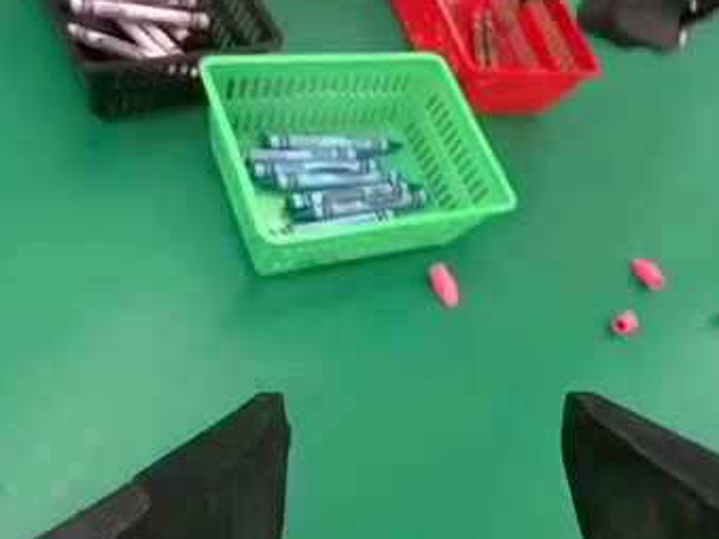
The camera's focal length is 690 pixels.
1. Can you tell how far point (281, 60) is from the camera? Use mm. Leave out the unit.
377
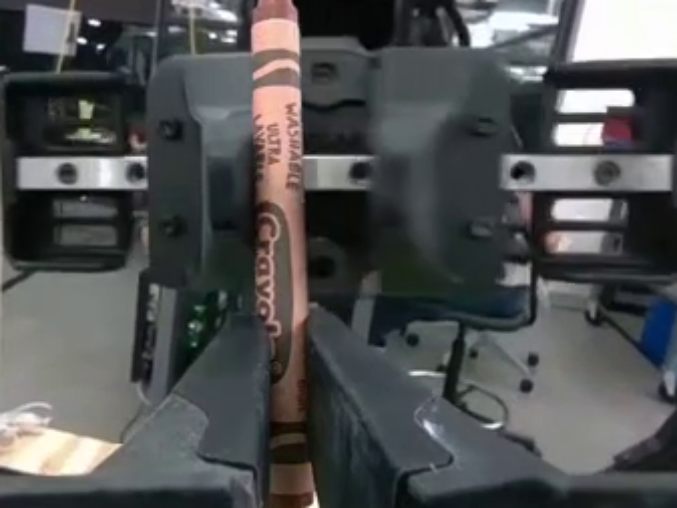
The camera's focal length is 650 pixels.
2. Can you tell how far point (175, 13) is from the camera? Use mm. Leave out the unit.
3486
